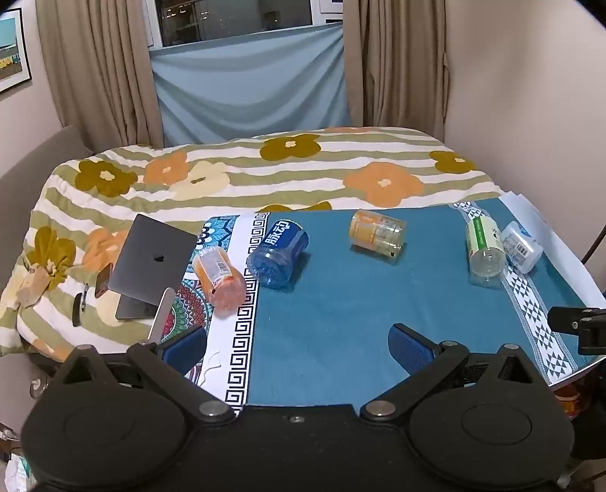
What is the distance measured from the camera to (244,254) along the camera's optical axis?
0.468 meters

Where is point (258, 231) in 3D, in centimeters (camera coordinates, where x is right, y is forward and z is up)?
(-6.9, 50.5, 5.6)

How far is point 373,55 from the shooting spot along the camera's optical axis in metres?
1.108

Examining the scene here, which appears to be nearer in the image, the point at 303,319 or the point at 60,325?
the point at 303,319

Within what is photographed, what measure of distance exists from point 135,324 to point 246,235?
0.387 metres

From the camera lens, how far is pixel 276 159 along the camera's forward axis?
107.2 centimetres

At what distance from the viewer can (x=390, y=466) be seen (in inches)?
1.65

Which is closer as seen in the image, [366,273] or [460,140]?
[366,273]

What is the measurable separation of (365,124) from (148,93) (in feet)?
4.096

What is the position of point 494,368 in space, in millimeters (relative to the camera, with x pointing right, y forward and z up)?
(64, 70, -34)

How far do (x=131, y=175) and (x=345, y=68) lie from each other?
1186mm

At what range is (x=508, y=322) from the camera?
31.7cm

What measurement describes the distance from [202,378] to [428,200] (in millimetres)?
805

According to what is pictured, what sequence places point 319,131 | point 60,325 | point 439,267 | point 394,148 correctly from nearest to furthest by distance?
1. point 439,267
2. point 60,325
3. point 394,148
4. point 319,131

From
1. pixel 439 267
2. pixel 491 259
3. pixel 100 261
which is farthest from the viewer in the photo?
pixel 100 261

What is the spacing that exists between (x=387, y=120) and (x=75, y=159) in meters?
1.799

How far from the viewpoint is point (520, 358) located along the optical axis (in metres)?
0.072

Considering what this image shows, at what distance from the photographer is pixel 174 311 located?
1.243 ft

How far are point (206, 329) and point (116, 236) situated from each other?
0.752m

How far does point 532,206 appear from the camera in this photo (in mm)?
428

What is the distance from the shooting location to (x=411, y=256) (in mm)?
427

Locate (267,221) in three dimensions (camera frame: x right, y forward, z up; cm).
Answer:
(-5.5, 52.6, 7.8)
